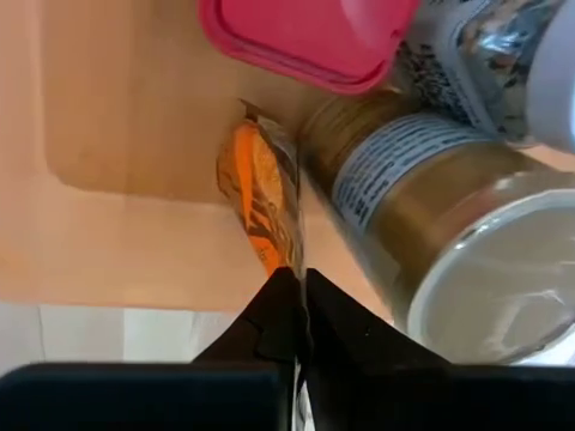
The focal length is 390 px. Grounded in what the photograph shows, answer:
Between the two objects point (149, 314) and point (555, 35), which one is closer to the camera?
point (555, 35)

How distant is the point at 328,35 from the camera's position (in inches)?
3.49

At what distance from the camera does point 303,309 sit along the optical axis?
87 millimetres

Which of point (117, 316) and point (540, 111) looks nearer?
point (540, 111)

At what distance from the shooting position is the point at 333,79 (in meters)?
0.095

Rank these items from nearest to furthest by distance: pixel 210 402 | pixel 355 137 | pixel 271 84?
pixel 210 402
pixel 355 137
pixel 271 84

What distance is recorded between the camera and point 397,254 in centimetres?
10.6

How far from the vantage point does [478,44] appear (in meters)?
0.099

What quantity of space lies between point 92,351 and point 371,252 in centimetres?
19.2

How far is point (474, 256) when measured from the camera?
97 mm

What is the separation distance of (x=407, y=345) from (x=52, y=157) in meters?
0.167

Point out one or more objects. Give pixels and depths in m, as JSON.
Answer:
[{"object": "jar", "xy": [452, 234], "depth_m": 0.095}]

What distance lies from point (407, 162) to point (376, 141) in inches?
0.70

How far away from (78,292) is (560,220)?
0.210 m

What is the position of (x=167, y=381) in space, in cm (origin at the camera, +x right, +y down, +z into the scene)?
(-1.1, 1.5, 3.5)

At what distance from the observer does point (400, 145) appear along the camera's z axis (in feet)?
0.394

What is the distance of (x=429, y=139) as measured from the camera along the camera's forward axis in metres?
0.116

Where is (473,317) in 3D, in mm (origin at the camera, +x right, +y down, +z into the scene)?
(49, 27, 106)
